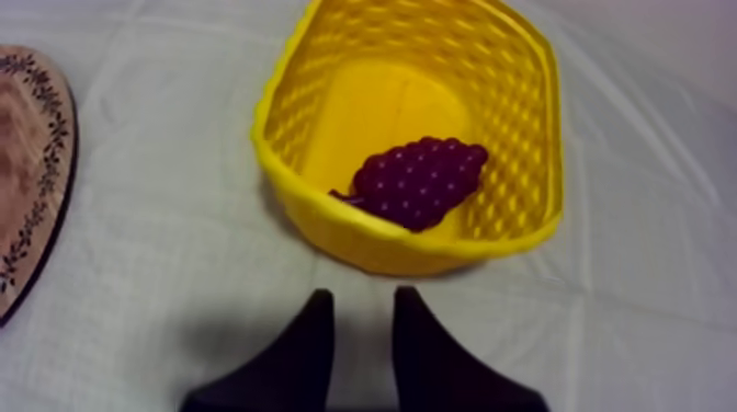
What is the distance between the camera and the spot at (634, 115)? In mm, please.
443 millimetres
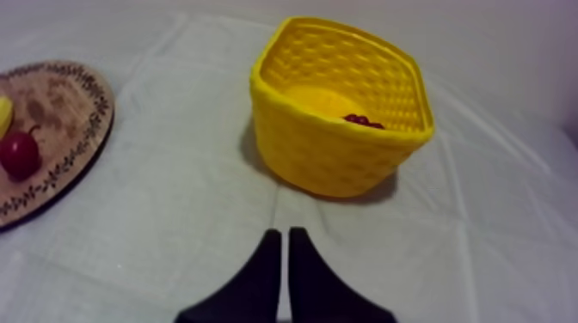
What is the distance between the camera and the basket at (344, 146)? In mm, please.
275 millimetres
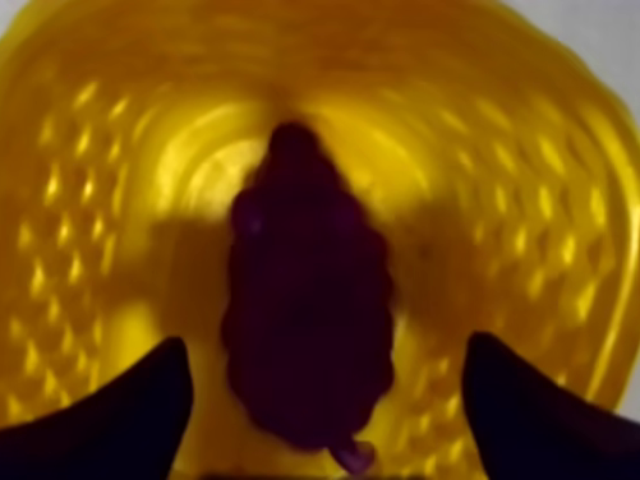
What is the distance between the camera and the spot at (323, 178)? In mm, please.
184 millimetres
